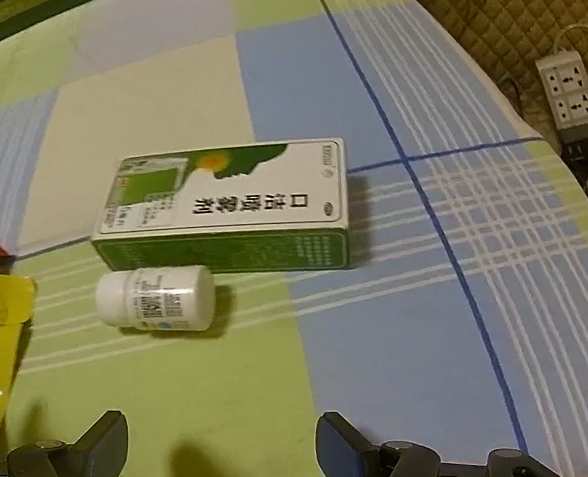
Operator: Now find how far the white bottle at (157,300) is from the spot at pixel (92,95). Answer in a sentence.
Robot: The spot at pixel (92,95) and the white bottle at (157,300) sit about 0.216 metres from each other.
